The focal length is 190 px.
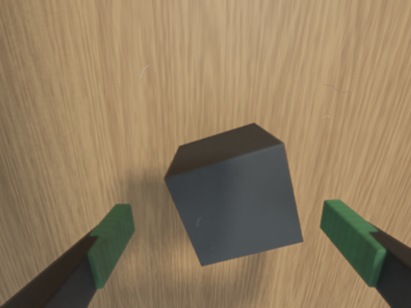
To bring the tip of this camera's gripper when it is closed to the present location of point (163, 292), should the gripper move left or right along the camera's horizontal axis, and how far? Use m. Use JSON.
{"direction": "left", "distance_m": 0.042}

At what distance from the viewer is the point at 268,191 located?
0.073 m

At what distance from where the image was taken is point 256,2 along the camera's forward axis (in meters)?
0.093

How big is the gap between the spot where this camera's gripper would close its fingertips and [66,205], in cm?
11.2

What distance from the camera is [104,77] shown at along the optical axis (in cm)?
10.3

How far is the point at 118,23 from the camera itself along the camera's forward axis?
95 millimetres

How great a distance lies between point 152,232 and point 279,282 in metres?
0.106

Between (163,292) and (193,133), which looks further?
(163,292)

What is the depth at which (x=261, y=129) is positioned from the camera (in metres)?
0.093

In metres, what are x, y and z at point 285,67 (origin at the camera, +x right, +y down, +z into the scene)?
(0.042, -0.046, 0.102)

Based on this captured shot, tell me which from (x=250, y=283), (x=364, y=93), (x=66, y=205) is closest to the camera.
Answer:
(x=364, y=93)

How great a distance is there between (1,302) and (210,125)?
22.3cm

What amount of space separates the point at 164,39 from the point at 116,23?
24mm

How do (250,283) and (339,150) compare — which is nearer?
(339,150)

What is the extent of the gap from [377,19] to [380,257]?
0.360ft

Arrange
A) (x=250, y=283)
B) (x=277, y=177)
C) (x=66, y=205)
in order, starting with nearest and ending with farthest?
(x=277, y=177) < (x=66, y=205) < (x=250, y=283)

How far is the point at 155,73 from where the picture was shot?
0.103m

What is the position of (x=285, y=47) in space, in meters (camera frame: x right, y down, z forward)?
(0.041, -0.054, 0.099)

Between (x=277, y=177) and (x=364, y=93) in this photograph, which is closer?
(x=277, y=177)

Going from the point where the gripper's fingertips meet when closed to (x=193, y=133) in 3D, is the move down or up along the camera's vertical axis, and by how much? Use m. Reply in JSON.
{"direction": "up", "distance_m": 0.038}

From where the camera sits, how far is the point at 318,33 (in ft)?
0.317

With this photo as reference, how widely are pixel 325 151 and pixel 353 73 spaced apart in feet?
0.145

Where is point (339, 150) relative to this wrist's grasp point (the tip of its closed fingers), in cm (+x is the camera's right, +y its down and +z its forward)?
(7.2, -2.8, 3.6)

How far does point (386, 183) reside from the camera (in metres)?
0.123

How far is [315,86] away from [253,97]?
3.4 centimetres

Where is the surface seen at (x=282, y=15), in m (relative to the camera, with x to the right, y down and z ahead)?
(0.038, -0.068, 0.094)

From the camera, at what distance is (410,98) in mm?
107
